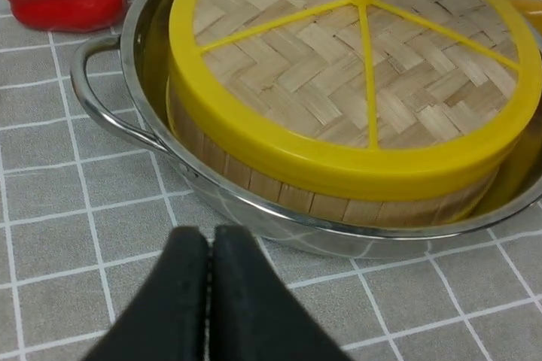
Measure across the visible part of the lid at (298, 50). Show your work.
Actual size ≈ 20.0 cm
Edge pixels: (172, 12), (528, 120)
Apparent size = sqrt((528 - 172)^2 + (120 - 12)^2) = 372 px
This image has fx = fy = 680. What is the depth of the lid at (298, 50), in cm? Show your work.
Depth = focal length * actual size / apparent size = 680 * 20.0 / 372 = 36.6 cm
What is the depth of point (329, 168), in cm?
32.0
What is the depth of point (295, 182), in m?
0.335
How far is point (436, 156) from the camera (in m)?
0.328
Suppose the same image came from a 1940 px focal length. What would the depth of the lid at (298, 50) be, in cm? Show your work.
Depth = focal length * actual size / apparent size = 1940 * 20.0 / 372 = 104.3 cm
